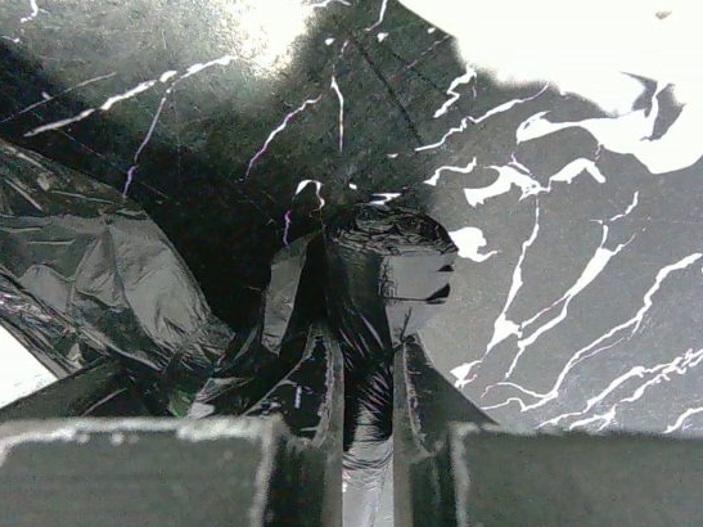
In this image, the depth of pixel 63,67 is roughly 5 in.
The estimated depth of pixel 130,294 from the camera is 5 in.
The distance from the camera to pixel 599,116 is 5 in.
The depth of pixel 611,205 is 5 in.
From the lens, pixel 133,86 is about 5 in away.
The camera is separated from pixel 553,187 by 5 in.
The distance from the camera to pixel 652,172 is 5 in.
